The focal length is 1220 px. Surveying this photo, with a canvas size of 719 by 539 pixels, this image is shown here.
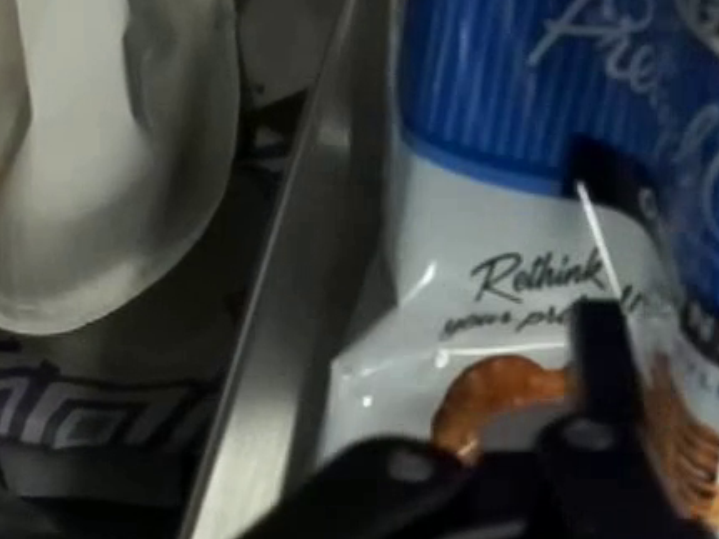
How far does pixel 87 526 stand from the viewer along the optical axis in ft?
1.40

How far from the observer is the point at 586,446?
4.88 inches

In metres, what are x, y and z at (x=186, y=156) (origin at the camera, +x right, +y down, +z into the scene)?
(-0.052, -0.035, 0.381)

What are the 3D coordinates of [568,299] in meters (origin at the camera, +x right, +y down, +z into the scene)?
(0.030, 0.004, 0.172)

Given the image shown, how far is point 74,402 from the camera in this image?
0.43 m

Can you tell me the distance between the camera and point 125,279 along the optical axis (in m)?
0.38

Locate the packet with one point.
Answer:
[618,70]

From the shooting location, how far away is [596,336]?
6.05 inches

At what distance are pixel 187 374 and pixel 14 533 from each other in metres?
0.08

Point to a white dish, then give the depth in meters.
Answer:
[59,19], 0.337 meters

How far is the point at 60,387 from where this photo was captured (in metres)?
0.43

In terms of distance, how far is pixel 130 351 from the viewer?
17.37 inches

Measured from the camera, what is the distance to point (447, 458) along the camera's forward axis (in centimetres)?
12.3

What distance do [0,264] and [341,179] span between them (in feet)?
0.60
